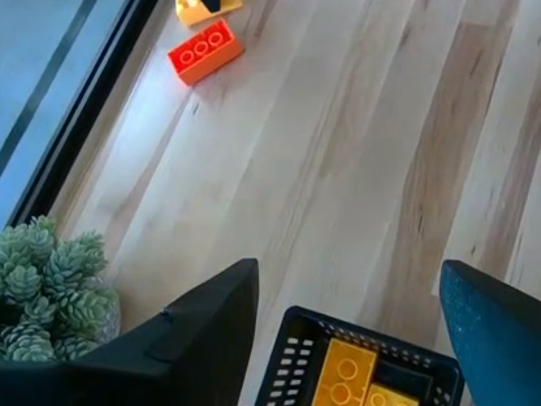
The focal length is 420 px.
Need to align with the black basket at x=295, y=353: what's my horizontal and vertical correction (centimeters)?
left by 2.6 / down by 13.3
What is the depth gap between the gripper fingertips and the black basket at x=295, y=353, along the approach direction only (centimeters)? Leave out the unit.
13.7
